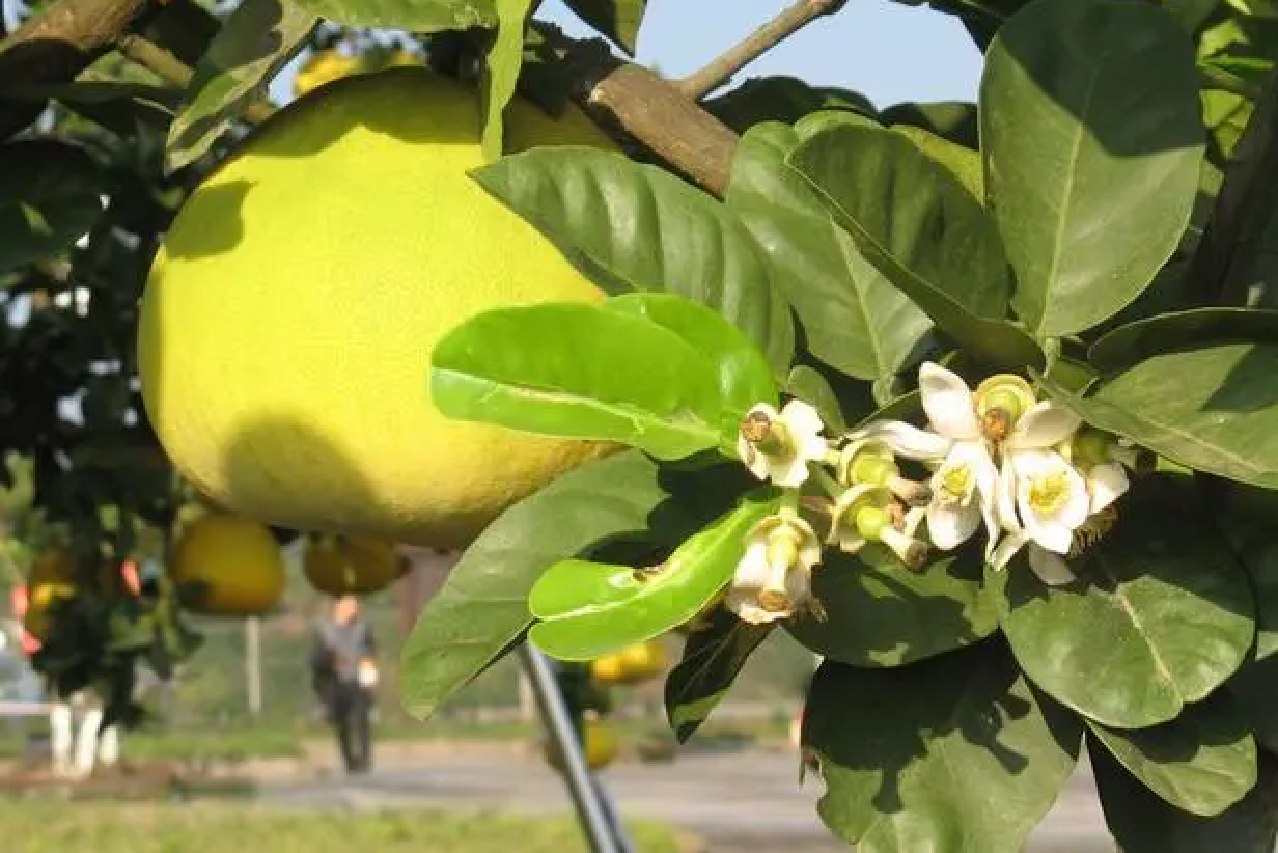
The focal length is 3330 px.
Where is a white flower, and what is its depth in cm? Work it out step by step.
Location: (774, 571)
Edges: (747, 621), (799, 519)
Size in pixels = √((799 - 747)² + (621 - 519)²) = 114 px
Real size ≈ 3.1 cm
Depth = focal length · real size / size in pixels = 3330 · 3.1 / 114 = 90.6 cm
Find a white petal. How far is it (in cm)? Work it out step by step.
Location: (905, 441)
Edges: (849, 432), (949, 451)
Size in pixels = √((949 - 849)² + (451 - 432)²) = 102 px
Real size ≈ 2.8 cm
Depth = focal length · real size / size in pixels = 3330 · 2.8 / 102 = 91.4 cm
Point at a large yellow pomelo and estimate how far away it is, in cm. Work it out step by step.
Location: (351, 314)
Edges: (293, 526), (413, 69)
Size in pixels = √((413 - 293)² + (526 - 69)²) = 472 px
Real size ≈ 16.7 cm
Depth = focal length · real size / size in pixels = 3330 · 16.7 / 472 = 117.8 cm
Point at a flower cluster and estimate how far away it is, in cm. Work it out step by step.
Location: (951, 505)
Edges: (752, 534), (1133, 451)
Size in pixels = √((1133 - 752)² + (534 - 451)²) = 390 px
Real size ≈ 10.9 cm
Depth = focal length · real size / size in pixels = 3330 · 10.9 / 390 = 93.1 cm
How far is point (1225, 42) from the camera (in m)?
1.362
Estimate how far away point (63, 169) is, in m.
1.350
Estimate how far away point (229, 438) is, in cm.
119.6
